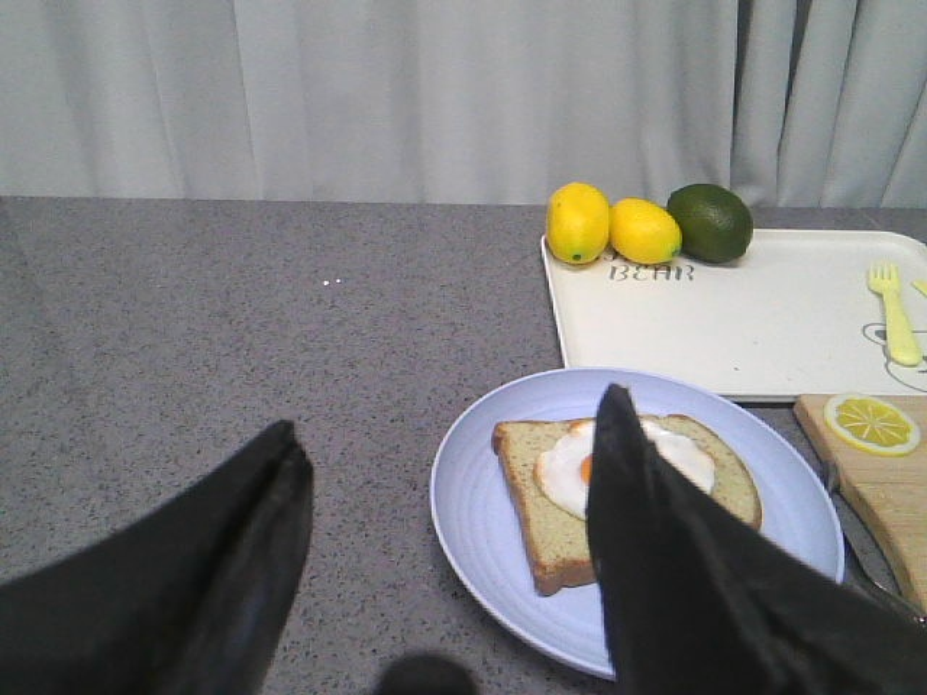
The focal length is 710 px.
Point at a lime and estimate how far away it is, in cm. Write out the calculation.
Location: (716, 220)
Opposite edges: (699, 184), (726, 260)
Size in the image = √((726 - 699)² + (260 - 184)²) = 81 px
True size ≈ 7.7 cm
Distance from the camera = focal length · true size / size in the image = 710 · 7.7 / 81 = 67.5 cm
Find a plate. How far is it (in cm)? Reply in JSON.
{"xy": [474, 517], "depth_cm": 41.5}
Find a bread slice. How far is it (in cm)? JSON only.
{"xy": [552, 532], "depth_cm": 38.6}
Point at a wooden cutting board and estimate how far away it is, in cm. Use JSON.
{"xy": [884, 488], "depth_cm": 42.8}
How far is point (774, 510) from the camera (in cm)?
42.1
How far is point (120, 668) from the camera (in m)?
0.062
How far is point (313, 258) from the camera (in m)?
0.696
